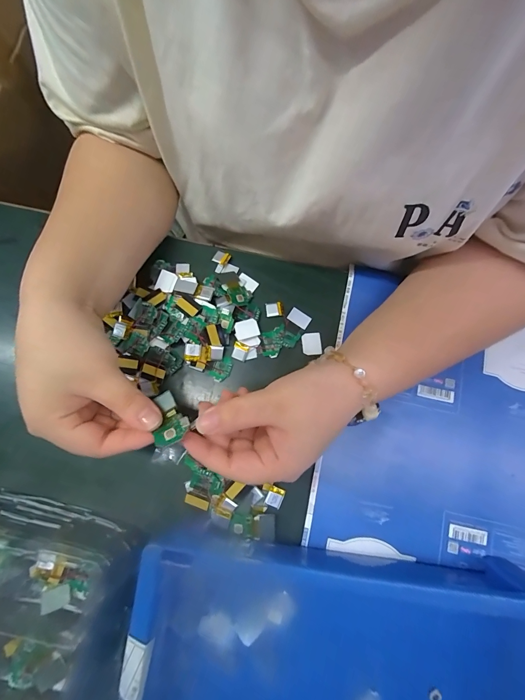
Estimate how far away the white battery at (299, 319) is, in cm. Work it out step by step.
Endpoints: (289, 312), (308, 325)
Actual size ≈ 2.3 cm
Size in the image = √((308 − 289)² + (325 − 312)²) = 23 px
Focal length ≈ 330 px
Depth = focal length × actual size / size in the image = 330 × 2.3 / 23 = 33.0 cm
